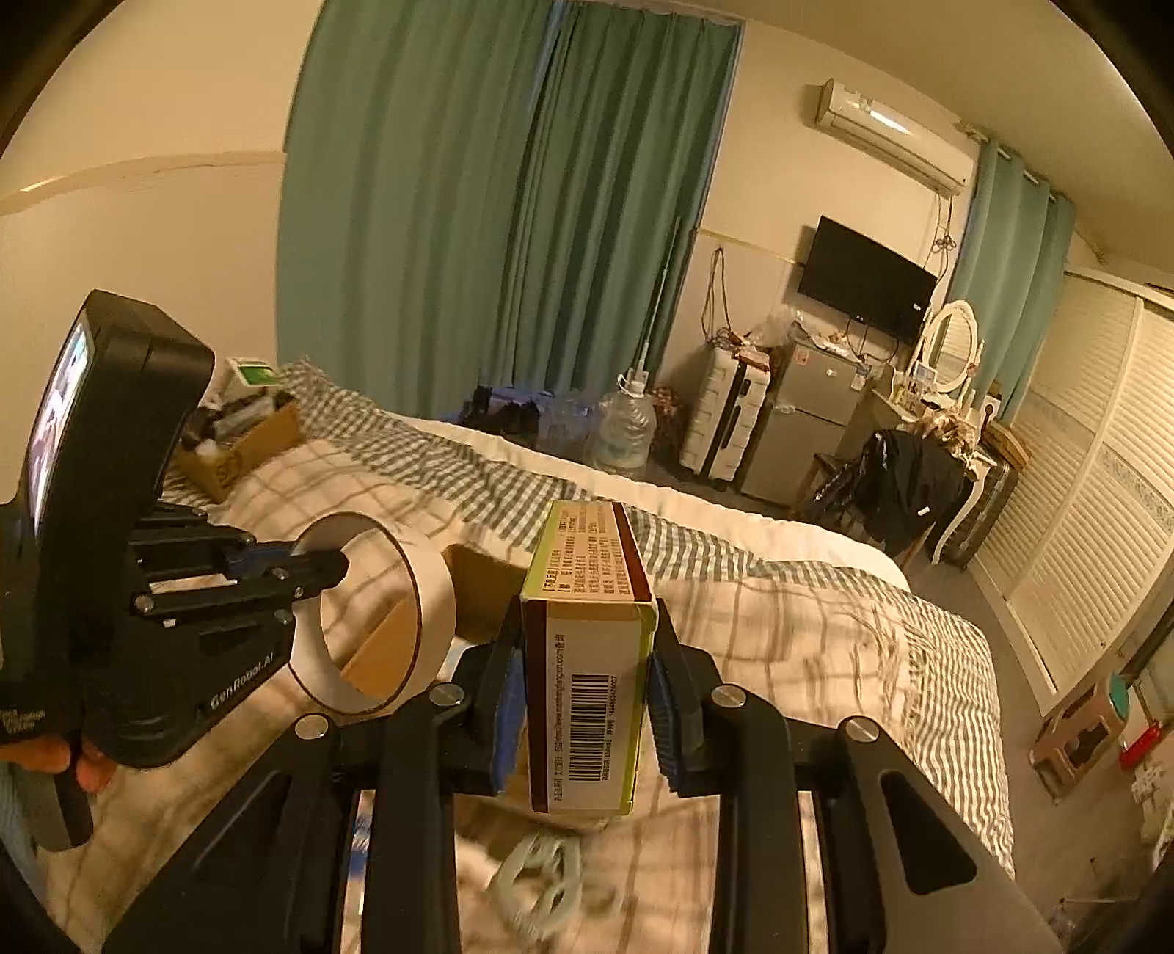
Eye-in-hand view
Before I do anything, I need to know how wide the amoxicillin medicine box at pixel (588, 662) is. 2.8 cm.
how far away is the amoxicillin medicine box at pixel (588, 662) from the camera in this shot 9.6 cm.
